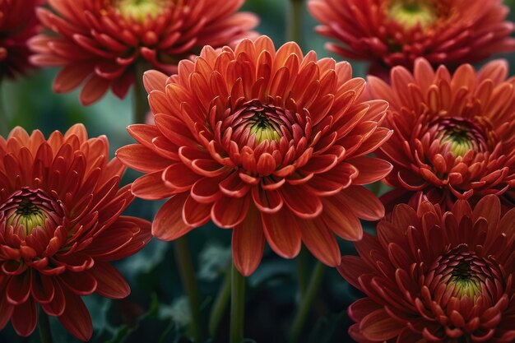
Can I get the width of the red flower petal at <282, 233>?
=> About 0.9 centimetres.
Give me the width of the flower head at <260, 150>, please.
=> About 7.2 centimetres.
How long is the yellow-green flower center at <460, 136> at its longest point?
=> About 1.7 centimetres.
Before I go further, how long is the flower center disc florets at <464, 274>?
=> About 2.0 centimetres.
In this picture, how far from the camera is the flower head at <260, 150>?
=> About 29.5 centimetres.
